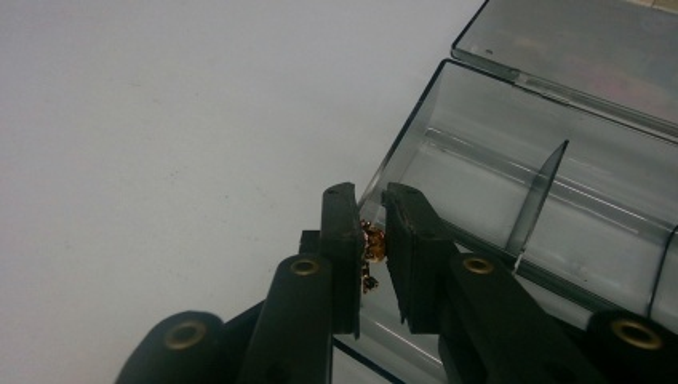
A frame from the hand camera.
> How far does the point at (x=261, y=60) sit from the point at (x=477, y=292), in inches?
7.9
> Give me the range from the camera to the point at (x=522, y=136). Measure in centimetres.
17.4
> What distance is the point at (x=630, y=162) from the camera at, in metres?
0.161
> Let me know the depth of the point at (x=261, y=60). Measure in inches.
8.6
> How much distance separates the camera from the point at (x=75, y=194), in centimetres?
19.6
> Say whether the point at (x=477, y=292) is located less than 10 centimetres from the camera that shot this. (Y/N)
Y.
